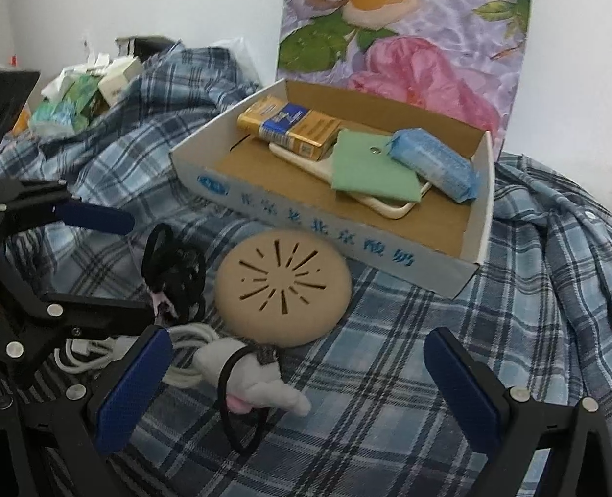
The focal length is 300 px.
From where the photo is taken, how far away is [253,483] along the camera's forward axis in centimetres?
10.8

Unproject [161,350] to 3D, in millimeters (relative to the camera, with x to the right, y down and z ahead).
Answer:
(-52, 37, 95)

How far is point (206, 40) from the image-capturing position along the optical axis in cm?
44.0

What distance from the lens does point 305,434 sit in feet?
0.410

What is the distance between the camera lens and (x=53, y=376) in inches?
4.71

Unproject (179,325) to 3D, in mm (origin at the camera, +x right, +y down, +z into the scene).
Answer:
(-66, 41, 145)

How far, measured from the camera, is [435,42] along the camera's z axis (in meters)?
0.235

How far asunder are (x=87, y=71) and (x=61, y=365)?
56.3 cm

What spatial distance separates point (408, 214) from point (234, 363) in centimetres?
17.0

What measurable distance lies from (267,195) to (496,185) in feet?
0.714

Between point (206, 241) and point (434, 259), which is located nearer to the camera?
point (434, 259)

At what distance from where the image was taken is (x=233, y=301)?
0.519 ft

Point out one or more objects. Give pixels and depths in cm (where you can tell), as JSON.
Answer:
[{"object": "small white plush toy", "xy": [258, 385], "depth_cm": 11.9}, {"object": "black hair tie", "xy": [243, 409]}]

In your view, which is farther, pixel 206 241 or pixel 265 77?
pixel 265 77

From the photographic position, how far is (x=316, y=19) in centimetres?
28.9

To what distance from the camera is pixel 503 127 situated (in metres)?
0.239

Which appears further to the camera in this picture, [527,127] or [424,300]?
[527,127]

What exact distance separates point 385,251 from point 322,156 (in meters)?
0.129
